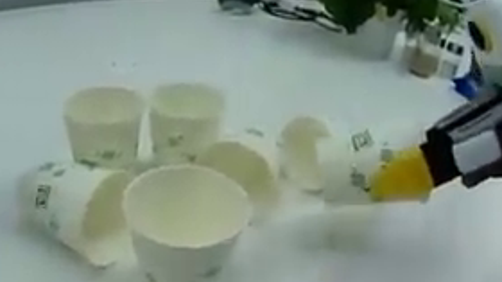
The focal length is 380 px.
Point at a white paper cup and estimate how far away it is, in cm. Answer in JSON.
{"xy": [185, 212], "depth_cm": 24.7}
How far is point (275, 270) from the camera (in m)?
0.29
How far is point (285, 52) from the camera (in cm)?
77.7
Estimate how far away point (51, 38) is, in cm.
74.7
